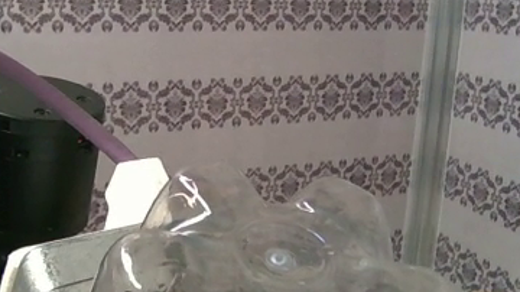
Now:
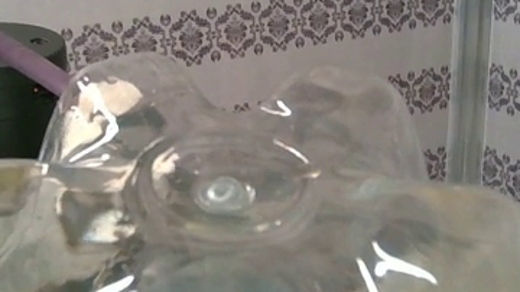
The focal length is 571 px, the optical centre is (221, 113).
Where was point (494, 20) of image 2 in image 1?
[453, 117]
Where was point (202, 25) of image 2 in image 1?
[187, 94]
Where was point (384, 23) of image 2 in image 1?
[354, 109]
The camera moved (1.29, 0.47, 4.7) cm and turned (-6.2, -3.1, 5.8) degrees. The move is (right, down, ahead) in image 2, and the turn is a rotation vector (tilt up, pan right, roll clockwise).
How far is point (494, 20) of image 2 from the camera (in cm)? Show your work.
Match in image 1: (453, 117)
Lens distortion: small
Without the rotation = (453, 117) rotated by (6.2, 3.1, -5.8) degrees = (488, 29)
Shift in y = 29 - 20 = 9 px, too small to triangulate
Depth ≈ 81.1 cm
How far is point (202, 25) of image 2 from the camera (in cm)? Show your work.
Match in image 1: (187, 94)
Lens distortion: small
Without the rotation = (187, 94) rotated by (6.2, 3.1, -5.8) degrees = (213, 34)
Shift in x = 213 - 202 = 11 px
Pixels from centre = 213 - 221 = -8 px
Depth = (focal length × move right - pixels from centre × move ahead) / shift = (571 × 1.29 - (-8) × 4.7) / 11 = (736.59 - (-37.6)) / 11 = 774.19 / 11 = 70.4 cm
